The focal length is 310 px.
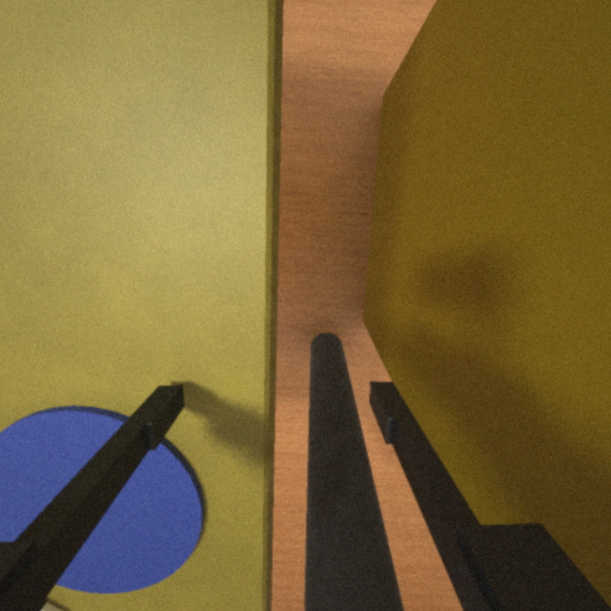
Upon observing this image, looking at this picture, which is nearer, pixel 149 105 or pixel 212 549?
pixel 149 105

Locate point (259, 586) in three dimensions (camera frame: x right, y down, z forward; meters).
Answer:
(-0.023, 0.142, 0.165)

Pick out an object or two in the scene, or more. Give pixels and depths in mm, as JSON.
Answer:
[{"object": "coaster", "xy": [133, 524], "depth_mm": 150}]

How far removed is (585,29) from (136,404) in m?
0.30

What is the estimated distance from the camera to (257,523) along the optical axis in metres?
0.15

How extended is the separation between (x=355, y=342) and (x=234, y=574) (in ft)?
2.36

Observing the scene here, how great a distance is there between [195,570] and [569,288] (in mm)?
249

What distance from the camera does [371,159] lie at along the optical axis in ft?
2.40

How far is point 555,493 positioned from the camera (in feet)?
0.58

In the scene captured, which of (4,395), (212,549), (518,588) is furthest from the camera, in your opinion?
(212,549)

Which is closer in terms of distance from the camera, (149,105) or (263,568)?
(149,105)

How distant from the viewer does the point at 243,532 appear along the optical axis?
0.15m

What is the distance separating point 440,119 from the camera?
1.178 ft

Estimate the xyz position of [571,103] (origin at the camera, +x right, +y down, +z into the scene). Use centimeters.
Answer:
(15.4, -11.7, 17.1)

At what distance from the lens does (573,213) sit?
169mm

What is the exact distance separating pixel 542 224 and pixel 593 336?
7.7cm

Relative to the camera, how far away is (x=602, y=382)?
15.0 cm

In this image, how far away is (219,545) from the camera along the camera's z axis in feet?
0.52
